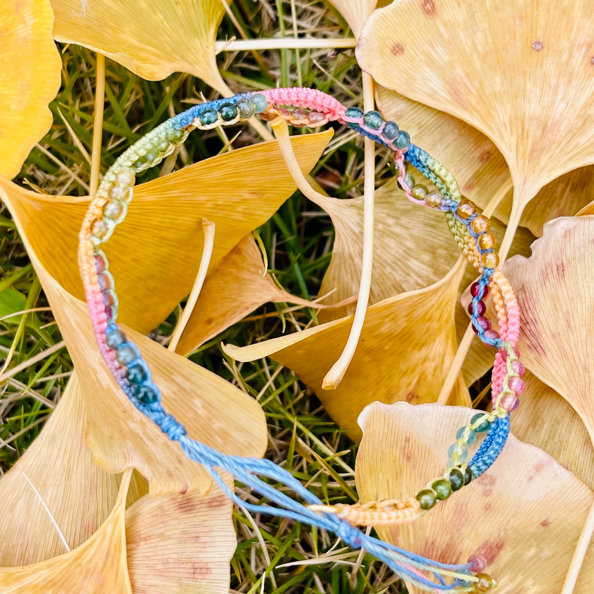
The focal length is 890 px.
[request] Say the depth of the yellow ginkgo leaf located at [379, 354]. No need to be exact.
[reply] roughly 14 centimeters
[request] What distance separates the spot at pixel [554, 470] from the spot at pixel [333, 341]? No need to be exact.
[reply] roughly 4 centimeters
[request] Compute the depth of the spot at pixel [457, 445] in camera coordinates. No need to be exact.
[reply] roughly 13 centimeters
[request] Tell me how far into the scene the spot at pixel [333, 341] sits, measured from the camera. No need to be exact.
[reply] roughly 14 centimeters
[request] The spot at pixel [457, 445] and the yellow ginkgo leaf located at [379, 354]: distance? No need to be exact.
[reply] roughly 2 centimeters
[request] Estimate the camera's range to the spot at pixel [554, 470]. No need to be exact.
[reply] roughly 13 centimeters
